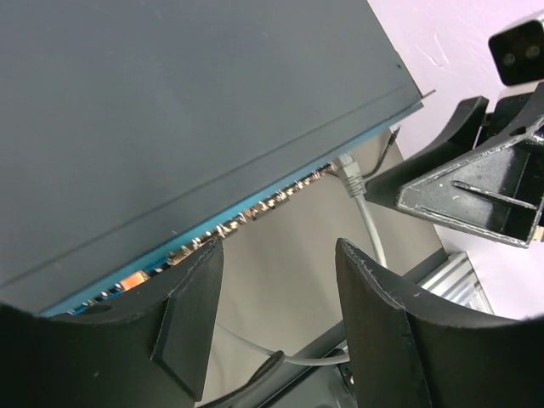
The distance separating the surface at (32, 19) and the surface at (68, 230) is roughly 96mm.
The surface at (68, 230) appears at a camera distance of 135mm.
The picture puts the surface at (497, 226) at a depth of 202mm.
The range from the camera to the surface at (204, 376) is 115mm.
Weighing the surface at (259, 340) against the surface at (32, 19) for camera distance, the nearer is the surface at (32, 19).
